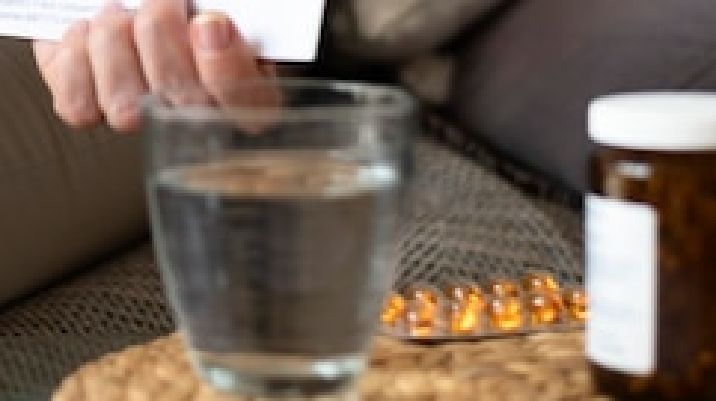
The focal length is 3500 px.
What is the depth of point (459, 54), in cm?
198.1
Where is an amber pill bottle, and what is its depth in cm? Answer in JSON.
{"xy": [681, 250], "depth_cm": 124.8}
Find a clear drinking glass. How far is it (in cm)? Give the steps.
Location: (280, 227)
Edge pixels: (259, 396), (295, 81)
Apparent size = sqrt((295 - 259)**2 + (396 - 81)**2) = 317 px
Physical size ~ 11.5 cm
Distance from the camera = focal length * physical size / apparent size = 3500 * 11.5 / 317 = 127.0 cm
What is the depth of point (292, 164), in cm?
126.8
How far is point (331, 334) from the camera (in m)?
1.280
